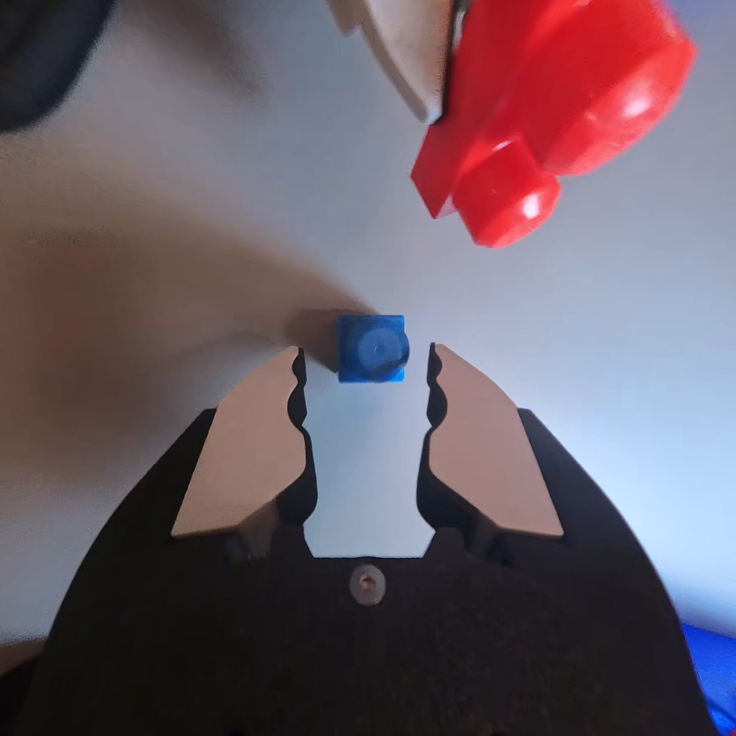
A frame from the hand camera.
Estimate the camera's range to the small blue block located at 372,348. about 12.7 centimetres
Which one is closer up, the spot at 525,541 or the spot at 677,16? the spot at 525,541
For my depth test, please say which of the spot at 463,136 and the spot at 669,230 is the farther object. the spot at 669,230
Is the spot at 148,186 nearer than 30 centimetres to the camera or not? Return a boolean. true
Calculate the distance from the spot at 669,230 to the small blue block located at 372,348. about 22.4 centimetres
